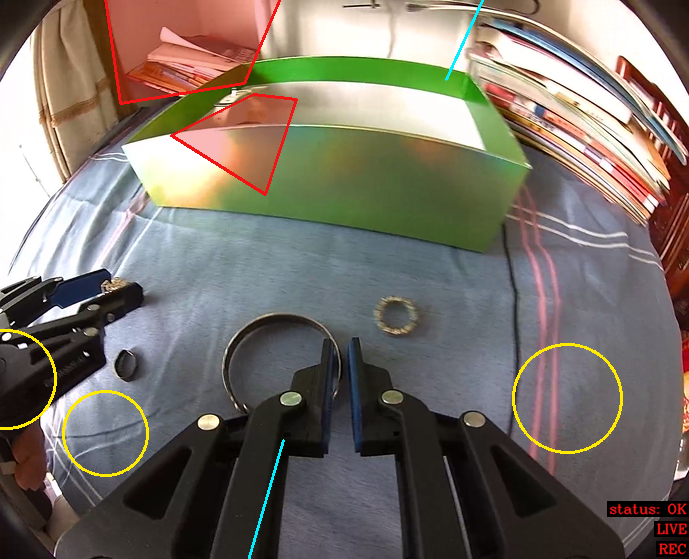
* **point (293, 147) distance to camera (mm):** 125
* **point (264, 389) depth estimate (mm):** 121
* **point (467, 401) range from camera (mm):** 113
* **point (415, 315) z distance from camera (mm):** 138
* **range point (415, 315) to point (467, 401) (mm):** 55
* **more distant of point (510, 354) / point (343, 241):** point (343, 241)
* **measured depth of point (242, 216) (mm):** 183
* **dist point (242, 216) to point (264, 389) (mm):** 124
